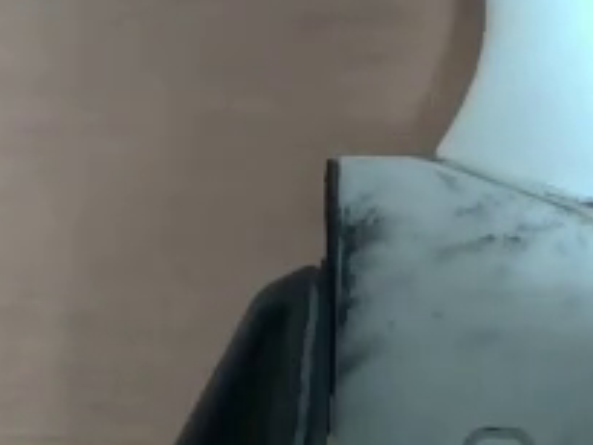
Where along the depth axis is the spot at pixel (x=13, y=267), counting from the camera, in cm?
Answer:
14.9 cm
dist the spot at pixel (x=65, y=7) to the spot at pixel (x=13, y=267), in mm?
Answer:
44 mm
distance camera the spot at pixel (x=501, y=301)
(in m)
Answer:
0.117 m
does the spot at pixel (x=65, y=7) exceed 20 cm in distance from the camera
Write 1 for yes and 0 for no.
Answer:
0
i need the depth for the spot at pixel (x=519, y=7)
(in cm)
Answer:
13.1 cm
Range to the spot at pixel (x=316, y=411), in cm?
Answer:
10.7 cm
